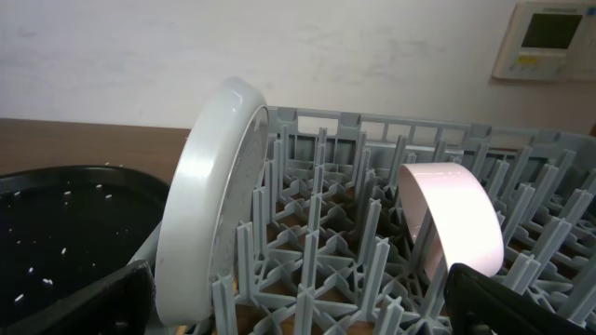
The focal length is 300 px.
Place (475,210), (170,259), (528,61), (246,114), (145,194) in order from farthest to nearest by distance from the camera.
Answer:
(528,61) → (145,194) → (475,210) → (246,114) → (170,259)

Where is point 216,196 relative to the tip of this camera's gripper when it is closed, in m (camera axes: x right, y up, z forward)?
(-0.041, 0.019, 0.062)

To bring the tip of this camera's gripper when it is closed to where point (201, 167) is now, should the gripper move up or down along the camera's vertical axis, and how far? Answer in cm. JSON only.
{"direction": "up", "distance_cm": 3.5}

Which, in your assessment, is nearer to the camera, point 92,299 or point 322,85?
point 92,299

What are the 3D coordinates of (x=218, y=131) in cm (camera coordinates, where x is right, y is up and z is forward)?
(-4.2, 1.9, 16.4)

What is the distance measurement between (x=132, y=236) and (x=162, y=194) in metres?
0.07

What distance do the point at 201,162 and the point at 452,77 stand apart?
57.0 cm

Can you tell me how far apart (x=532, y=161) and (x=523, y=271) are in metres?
0.30

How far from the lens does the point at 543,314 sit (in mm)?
63

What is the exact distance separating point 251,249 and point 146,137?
447 millimetres

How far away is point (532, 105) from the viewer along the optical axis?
595 mm

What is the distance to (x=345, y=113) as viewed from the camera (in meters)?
0.46

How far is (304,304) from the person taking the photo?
18.7 cm

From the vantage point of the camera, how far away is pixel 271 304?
0.27m

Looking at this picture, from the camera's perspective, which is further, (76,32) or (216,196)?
(76,32)

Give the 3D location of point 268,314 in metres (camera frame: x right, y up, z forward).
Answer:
(-0.022, -0.124, 0.252)

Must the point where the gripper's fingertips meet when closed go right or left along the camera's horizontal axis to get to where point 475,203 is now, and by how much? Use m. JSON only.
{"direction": "right", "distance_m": 0.136}

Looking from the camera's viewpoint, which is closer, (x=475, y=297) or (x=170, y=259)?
(x=475, y=297)

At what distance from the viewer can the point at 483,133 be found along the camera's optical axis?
0.45 meters

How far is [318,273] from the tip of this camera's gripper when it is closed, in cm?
21.8

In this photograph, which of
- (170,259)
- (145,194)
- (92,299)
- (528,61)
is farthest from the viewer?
(528,61)

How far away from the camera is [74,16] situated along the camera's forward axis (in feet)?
1.78

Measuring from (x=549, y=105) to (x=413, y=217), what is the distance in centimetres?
49.9

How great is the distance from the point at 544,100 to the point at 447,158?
32.0 cm

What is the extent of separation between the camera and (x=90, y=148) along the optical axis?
54.0 cm

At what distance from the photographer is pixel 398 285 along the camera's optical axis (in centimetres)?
28.0

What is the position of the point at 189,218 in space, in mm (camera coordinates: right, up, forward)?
(-53, -26, 151)
